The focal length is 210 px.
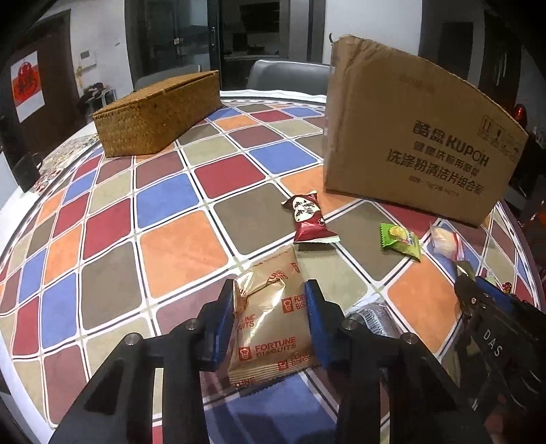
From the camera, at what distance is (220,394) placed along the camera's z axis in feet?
0.302

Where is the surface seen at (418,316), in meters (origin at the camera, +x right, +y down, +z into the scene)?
(0.110, 0.062, 0.119)

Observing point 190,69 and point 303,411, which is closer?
point 303,411

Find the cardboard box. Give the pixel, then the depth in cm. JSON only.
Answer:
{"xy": [410, 137], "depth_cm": 13.5}

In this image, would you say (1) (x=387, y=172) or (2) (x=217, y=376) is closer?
(2) (x=217, y=376)

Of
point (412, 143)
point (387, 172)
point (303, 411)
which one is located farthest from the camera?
point (387, 172)

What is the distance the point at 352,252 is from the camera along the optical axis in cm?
15.8

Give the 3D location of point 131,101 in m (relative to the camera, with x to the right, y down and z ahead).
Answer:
(-0.200, -0.188, 0.208)

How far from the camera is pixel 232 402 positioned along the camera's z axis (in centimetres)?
8.9

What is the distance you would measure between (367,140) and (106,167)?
0.374 meters

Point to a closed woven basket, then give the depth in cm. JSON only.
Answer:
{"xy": [160, 116], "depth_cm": 24.9}

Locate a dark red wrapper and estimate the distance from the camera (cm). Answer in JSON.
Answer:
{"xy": [309, 219], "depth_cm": 15.5}

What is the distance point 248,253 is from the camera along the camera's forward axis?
15.7 cm

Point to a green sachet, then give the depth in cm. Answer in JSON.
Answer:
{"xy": [400, 241], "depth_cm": 14.9}

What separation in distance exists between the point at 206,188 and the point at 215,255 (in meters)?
0.087

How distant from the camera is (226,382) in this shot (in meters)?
0.097

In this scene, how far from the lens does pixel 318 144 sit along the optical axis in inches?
11.02

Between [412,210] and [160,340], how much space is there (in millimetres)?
245

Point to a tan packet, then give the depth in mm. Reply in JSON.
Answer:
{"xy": [271, 328], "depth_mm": 93}

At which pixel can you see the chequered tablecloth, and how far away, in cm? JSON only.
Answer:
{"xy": [177, 246], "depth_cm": 16.1}

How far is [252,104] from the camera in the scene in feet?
1.401

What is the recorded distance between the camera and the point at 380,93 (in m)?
0.117

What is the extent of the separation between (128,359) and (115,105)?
356 mm
